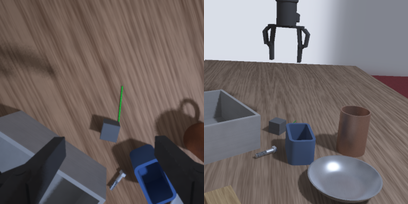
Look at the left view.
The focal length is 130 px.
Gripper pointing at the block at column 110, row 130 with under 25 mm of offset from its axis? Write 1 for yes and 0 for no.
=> 0
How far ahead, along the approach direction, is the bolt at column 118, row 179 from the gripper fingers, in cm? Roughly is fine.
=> 18 cm.
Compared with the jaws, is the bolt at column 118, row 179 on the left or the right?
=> Right.
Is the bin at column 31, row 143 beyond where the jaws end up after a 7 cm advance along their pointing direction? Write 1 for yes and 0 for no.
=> 1
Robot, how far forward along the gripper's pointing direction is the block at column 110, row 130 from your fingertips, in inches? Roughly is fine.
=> 6 in.
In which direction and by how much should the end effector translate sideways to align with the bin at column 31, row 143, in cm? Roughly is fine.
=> Left: 14 cm.
